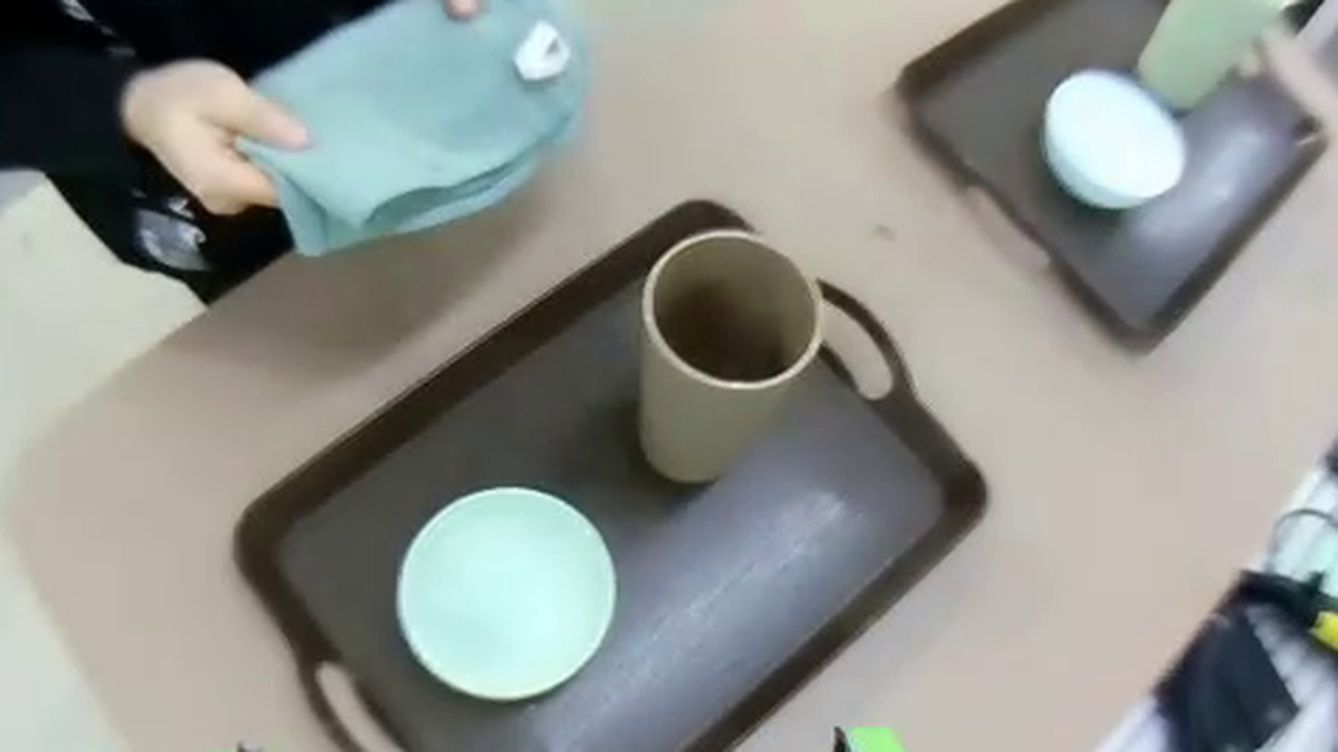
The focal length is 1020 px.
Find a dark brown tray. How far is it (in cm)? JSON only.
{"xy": [750, 575], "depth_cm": 61.0}
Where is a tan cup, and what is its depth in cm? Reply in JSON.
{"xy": [733, 314], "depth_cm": 56.0}
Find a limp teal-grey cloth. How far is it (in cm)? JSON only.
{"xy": [426, 119], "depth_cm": 56.9}
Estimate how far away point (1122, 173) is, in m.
0.679
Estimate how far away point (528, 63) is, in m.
0.576
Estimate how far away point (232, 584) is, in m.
0.587
